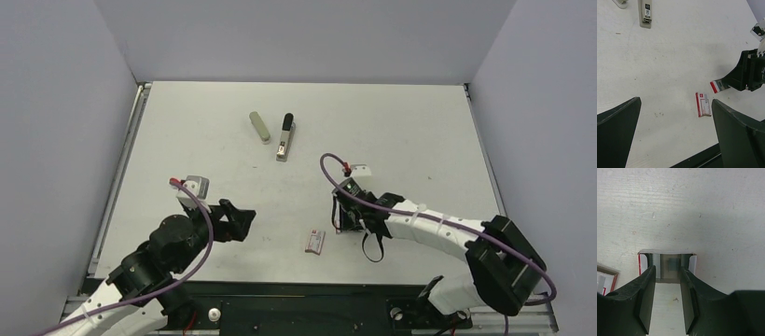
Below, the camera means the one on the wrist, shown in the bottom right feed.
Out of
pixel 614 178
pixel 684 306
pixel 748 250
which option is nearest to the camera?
pixel 684 306

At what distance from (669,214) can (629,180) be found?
58 millimetres

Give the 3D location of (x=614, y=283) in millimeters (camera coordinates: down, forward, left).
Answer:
(41, 174, 88)

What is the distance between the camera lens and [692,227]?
0.165 m

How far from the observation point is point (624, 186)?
0.489ft

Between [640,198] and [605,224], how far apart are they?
0.174 ft

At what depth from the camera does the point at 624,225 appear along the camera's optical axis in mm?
160

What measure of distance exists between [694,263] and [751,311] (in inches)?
5.29

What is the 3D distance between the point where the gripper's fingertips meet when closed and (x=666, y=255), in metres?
0.023

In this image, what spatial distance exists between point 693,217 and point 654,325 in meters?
0.161

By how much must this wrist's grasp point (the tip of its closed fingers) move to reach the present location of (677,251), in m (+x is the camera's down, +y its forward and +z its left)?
(-0.019, 0.023, -0.010)

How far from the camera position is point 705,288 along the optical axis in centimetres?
8.6

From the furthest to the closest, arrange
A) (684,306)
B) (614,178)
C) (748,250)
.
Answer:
(748,250) → (614,178) → (684,306)

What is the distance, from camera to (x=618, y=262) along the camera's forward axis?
171 mm

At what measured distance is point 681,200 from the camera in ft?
0.513

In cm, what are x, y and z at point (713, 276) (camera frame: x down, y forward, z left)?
(3.2, 18.2, -4.3)

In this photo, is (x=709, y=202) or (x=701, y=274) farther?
(x=701, y=274)

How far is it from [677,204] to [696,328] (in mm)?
127

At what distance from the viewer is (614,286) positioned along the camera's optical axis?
0.177 m

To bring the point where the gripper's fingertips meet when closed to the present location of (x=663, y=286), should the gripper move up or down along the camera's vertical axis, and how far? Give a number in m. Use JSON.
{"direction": "down", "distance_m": 0.027}

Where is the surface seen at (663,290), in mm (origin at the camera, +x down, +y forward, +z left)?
(51, 184, 23)

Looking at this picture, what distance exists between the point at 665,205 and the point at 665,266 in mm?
72

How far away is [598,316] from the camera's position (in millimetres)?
36

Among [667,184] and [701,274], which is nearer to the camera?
[667,184]

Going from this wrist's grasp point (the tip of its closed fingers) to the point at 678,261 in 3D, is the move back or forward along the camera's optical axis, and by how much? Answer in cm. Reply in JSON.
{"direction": "forward", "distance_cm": 2.0}

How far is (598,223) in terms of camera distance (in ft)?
0.518

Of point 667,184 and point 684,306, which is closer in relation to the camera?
point 684,306
